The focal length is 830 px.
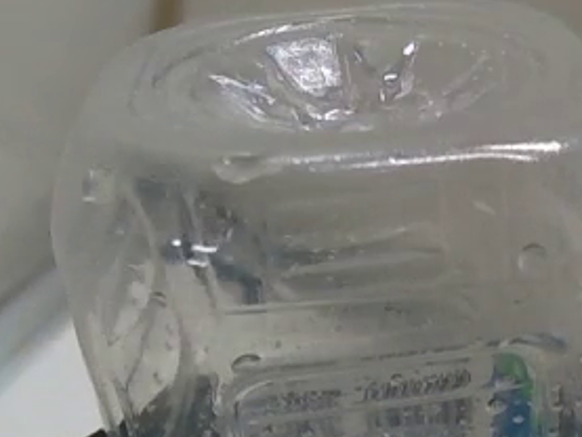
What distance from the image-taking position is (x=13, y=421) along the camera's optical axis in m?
0.65

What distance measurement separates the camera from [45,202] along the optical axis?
74.9 cm

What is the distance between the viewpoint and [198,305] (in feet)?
0.52

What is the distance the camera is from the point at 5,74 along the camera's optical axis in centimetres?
61.3

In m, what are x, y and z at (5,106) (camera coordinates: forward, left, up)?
(0.631, 0.199, 0.077)

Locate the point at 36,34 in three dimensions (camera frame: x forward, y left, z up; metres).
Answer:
(0.619, 0.173, 0.125)

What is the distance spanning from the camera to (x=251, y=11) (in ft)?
2.20

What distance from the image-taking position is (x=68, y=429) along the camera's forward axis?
25.51 inches

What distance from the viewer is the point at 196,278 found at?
0.523ft

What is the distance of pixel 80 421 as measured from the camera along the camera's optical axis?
0.65 m

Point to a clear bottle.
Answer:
(362,320)
